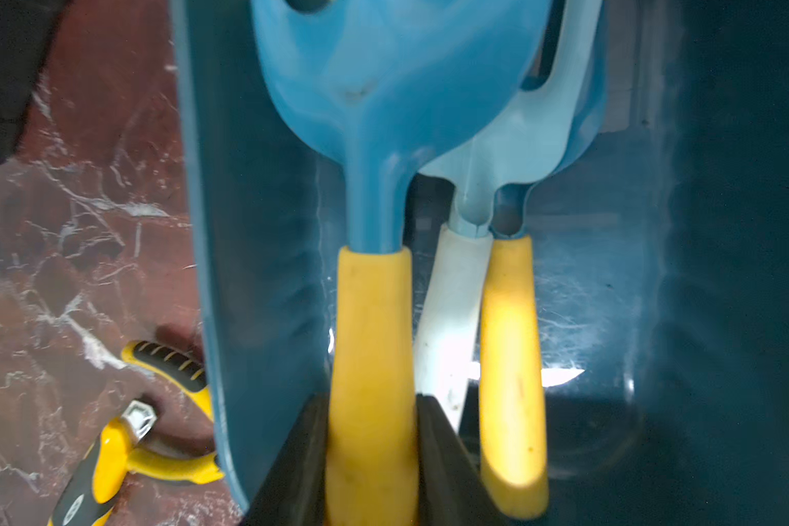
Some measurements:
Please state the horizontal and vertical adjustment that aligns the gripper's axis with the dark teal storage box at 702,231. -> right by 10.7 centimetres, up by 3.3 centimetres
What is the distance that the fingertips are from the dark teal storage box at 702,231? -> 11.7 centimetres
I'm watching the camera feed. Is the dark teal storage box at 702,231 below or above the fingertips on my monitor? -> above
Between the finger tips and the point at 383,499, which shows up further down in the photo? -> the point at 383,499
